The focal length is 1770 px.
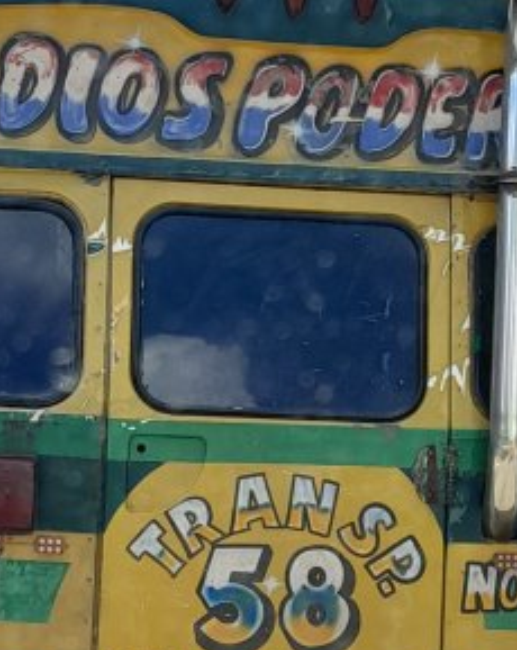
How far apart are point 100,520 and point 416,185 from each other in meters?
1.18

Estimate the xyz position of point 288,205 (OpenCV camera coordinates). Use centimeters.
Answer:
(8, -30, 455)

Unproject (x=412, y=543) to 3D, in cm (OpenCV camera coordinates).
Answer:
(39, 56, 449)

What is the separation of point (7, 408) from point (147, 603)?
604 millimetres

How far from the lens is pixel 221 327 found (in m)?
4.54

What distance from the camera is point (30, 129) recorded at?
449 centimetres

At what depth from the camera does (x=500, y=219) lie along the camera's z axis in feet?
14.8

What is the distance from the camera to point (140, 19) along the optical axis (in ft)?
14.9

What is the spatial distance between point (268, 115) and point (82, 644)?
56.0 inches

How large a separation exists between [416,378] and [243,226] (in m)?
0.60

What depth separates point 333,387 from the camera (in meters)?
4.55

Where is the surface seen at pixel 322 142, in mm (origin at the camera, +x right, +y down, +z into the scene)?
(164, -466, 4569)

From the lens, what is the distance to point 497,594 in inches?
178

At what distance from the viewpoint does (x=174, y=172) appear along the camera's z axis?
14.8ft

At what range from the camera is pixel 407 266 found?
4607 mm

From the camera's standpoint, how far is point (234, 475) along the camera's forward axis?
445cm

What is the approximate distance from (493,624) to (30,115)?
175 centimetres

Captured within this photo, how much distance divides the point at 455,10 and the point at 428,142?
36cm
